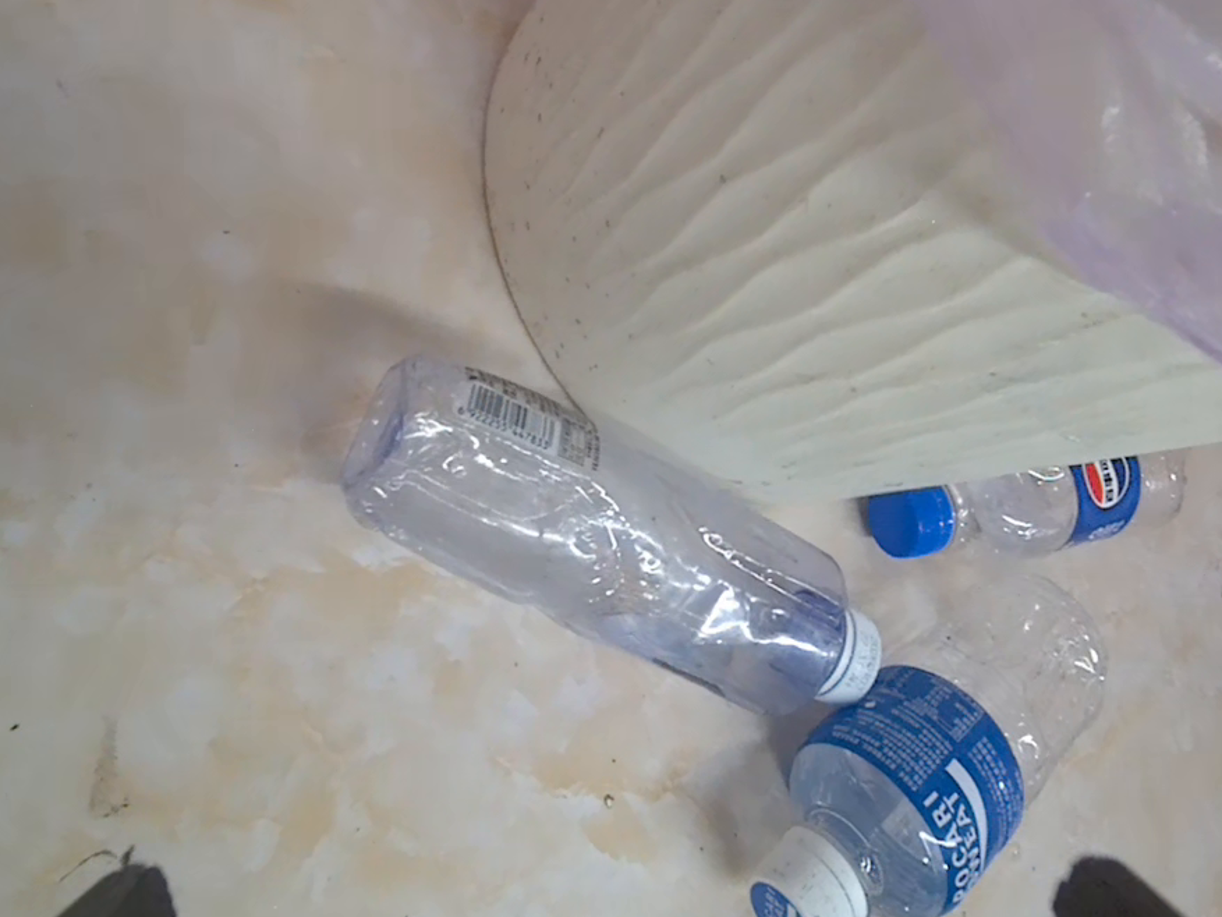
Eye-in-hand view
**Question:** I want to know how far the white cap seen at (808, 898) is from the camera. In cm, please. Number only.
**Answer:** 27.4

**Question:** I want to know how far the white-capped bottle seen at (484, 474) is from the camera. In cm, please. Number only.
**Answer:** 24.7

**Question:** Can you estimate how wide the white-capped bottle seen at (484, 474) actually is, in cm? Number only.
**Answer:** 5.3

